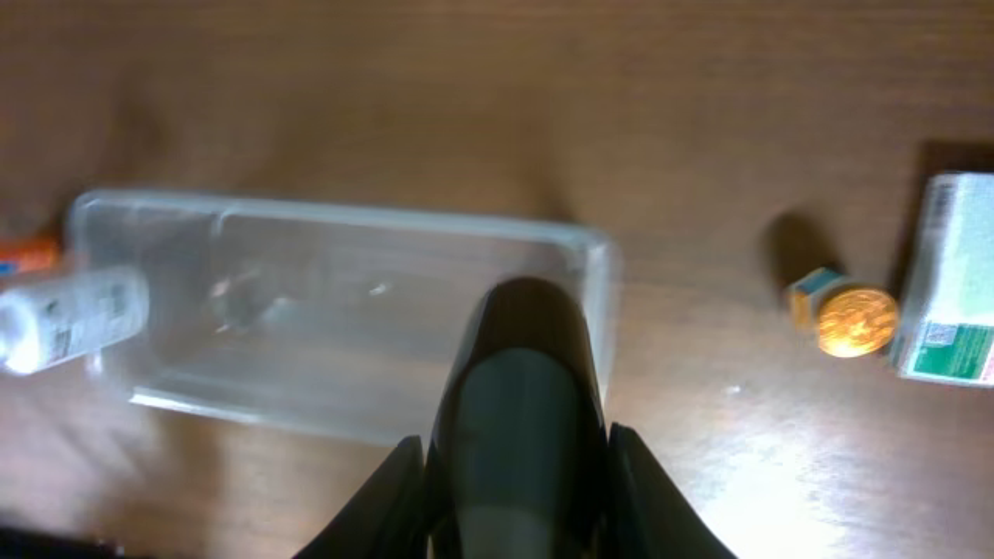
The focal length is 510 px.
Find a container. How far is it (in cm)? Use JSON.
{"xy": [316, 297], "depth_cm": 39.6}
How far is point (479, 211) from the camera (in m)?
0.359
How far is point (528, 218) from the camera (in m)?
0.353
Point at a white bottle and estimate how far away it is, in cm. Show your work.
Pixel: (70, 315)
Endpoints: (64, 278), (80, 356)
Size in pixels = sqrt((80 - 64)^2 + (356 - 278)^2) = 80 px
Physical size: about 5.5 cm
Depth = focal length * physical size / size in pixels = 510 * 5.5 / 80 = 35.1 cm
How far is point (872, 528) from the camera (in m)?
0.358
